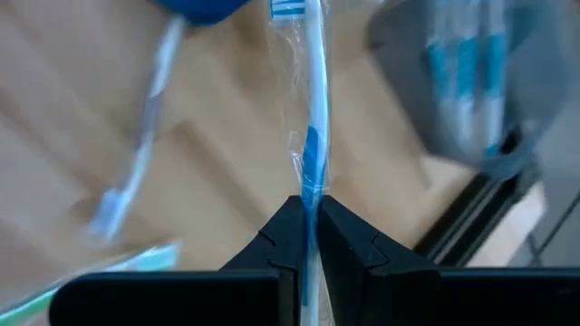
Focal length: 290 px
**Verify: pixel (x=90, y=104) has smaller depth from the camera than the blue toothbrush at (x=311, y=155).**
no

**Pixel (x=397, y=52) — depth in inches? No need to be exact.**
12 inches

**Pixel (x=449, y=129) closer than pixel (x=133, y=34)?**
no

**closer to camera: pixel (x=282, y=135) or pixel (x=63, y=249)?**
pixel (x=63, y=249)

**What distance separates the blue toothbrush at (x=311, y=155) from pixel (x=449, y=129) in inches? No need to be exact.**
10 inches

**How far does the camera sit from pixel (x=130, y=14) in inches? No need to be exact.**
8 inches

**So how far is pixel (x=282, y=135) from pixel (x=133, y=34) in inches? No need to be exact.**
5 inches

